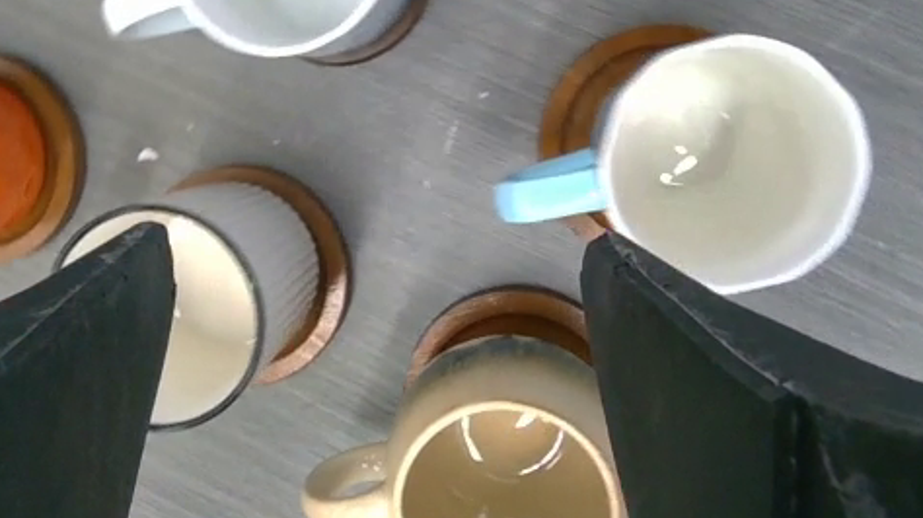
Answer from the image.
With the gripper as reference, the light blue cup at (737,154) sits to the right.
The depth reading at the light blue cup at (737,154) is 27.9 centimetres.
